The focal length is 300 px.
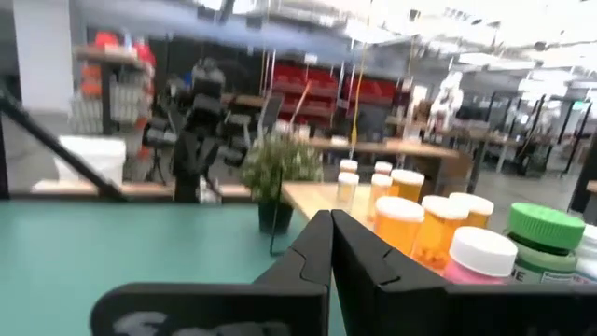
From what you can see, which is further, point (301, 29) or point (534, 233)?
point (301, 29)

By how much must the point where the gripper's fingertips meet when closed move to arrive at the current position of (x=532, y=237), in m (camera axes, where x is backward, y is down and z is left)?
(-0.097, 0.029, -0.150)

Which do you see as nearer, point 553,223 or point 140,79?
point 553,223

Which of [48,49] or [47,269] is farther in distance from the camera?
[48,49]

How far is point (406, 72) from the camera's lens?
4.86 metres

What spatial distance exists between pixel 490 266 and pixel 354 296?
0.16 m

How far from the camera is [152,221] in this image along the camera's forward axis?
24.49 inches

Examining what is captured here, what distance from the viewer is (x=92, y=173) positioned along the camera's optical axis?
63.9 cm

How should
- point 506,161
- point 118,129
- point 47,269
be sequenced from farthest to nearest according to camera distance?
point 506,161 → point 118,129 → point 47,269

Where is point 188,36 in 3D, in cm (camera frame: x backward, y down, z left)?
(-431.7, -190.8, 159.6)

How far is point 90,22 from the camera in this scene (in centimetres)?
405.9

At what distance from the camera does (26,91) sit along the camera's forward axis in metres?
4.12

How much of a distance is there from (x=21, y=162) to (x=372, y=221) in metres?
4.10

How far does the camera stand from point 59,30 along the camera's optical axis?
4027 mm

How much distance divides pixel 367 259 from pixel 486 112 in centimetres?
578.4

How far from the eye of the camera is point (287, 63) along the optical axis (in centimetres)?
418.6

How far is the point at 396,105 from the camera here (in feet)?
15.29

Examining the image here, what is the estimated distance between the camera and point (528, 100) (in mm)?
4790

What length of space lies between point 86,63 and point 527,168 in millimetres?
6199

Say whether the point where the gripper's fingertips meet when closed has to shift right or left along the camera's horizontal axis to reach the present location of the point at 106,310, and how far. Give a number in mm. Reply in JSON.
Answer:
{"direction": "left", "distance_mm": 34}

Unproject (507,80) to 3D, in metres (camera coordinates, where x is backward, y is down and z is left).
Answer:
(-4.712, -1.399, -3.285)

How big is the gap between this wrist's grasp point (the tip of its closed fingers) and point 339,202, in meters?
0.30

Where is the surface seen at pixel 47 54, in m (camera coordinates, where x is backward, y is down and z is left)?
(-4.047, -1.556, 3.425)

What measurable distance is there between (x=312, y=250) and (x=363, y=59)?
201.60 inches

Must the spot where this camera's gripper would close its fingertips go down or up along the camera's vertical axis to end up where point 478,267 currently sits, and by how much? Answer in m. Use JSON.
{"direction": "down", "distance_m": 0.044}

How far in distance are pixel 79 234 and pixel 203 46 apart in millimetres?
4312

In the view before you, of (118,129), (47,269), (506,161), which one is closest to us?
(47,269)
